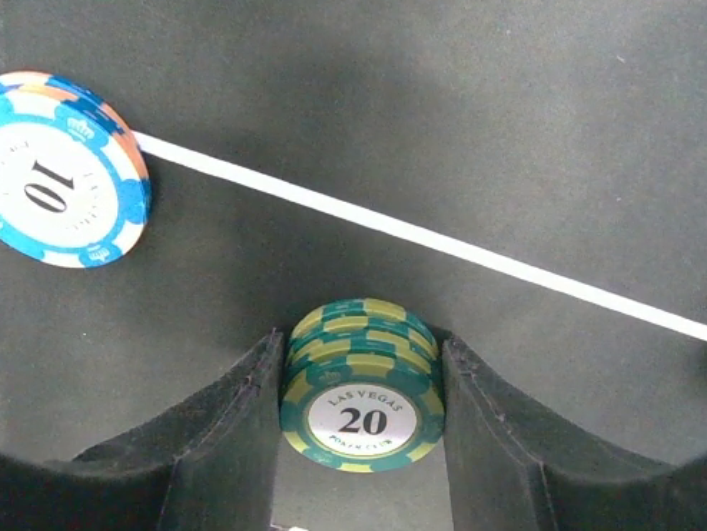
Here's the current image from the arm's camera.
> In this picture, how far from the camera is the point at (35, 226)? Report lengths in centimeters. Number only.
12.3
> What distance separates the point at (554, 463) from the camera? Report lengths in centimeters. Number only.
6.8
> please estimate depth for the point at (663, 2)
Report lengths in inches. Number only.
3.9
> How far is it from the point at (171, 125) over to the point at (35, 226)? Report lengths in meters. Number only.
0.038
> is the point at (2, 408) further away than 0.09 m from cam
yep
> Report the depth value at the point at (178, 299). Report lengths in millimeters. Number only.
146
